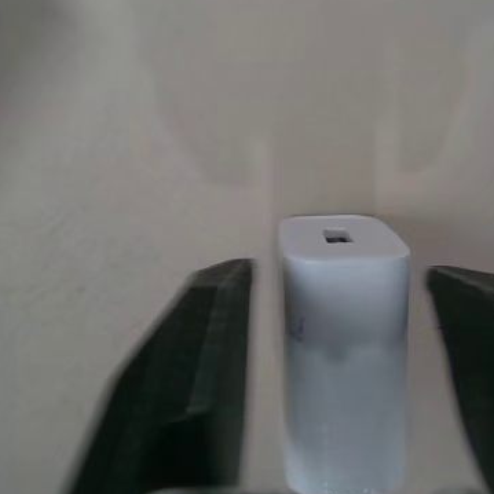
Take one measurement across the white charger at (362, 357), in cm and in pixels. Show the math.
Actual size ≈ 2.2 cm
Endpoints: (284, 359), (406, 356)
Apparent size = √((406 − 284)² + (359 − 356)²) = 122 px
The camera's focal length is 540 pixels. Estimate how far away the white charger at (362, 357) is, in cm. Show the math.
Distance from the camera = focal length × actual size ÷ apparent size = 540 × 2.2 ÷ 122 = 9.7 cm
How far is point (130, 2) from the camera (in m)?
0.11
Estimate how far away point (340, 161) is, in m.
0.13
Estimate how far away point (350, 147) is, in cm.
12.5
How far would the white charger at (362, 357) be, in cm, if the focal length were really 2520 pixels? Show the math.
Distance from the camera = focal length × actual size ÷ apparent size = 2520 × 2.2 ÷ 122 = 45.4 cm
